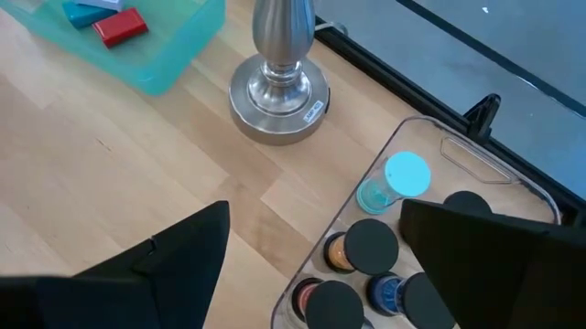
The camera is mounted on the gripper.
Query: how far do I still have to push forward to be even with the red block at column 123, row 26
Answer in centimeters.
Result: 35.4
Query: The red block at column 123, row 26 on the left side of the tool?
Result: yes
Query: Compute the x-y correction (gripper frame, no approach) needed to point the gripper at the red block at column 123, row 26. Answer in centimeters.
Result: 24.5 to the left and 9.0 up
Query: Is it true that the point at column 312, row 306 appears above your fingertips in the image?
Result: no
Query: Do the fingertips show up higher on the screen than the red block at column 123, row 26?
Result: no
